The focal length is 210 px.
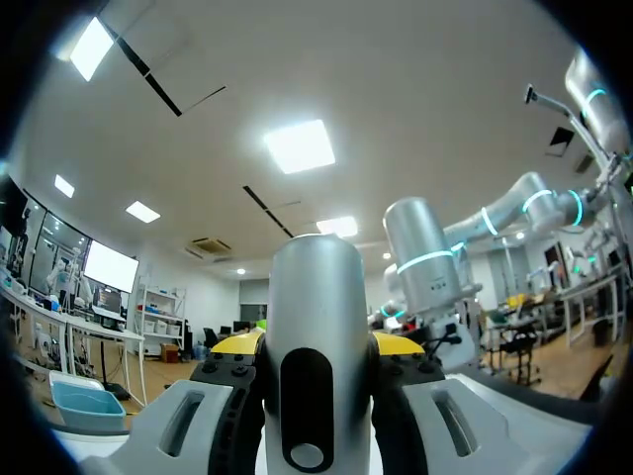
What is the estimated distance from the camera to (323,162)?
2.11 m

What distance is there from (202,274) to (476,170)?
619.2 cm

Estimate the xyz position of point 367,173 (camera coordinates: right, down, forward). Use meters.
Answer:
(0.544, -0.851, 2.350)

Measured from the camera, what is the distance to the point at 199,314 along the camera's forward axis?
4.51m

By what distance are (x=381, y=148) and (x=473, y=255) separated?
4.79 meters

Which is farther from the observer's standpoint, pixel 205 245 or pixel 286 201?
pixel 205 245

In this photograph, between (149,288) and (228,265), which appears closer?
(149,288)

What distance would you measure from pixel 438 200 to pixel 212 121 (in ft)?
10.21

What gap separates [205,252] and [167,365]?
267.3 cm

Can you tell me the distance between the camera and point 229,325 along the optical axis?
535.1 cm

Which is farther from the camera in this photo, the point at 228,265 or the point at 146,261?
the point at 228,265

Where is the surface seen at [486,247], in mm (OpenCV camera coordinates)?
(4419, 69, 4364)

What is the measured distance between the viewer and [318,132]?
5.662 feet

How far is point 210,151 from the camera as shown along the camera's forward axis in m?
1.85

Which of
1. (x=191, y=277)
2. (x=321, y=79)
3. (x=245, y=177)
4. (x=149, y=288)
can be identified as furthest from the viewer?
(x=191, y=277)

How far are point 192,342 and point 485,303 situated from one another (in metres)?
7.59

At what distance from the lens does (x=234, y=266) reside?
16.312ft

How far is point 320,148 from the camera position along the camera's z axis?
1.92 m

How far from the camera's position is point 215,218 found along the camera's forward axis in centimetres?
306.5

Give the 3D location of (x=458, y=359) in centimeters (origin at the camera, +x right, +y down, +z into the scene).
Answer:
(18.8, 15.7, 21.1)

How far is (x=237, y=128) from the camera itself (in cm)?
164.3

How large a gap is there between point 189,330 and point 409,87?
5.94 metres

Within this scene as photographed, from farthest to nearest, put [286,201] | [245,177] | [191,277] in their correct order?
1. [191,277]
2. [286,201]
3. [245,177]
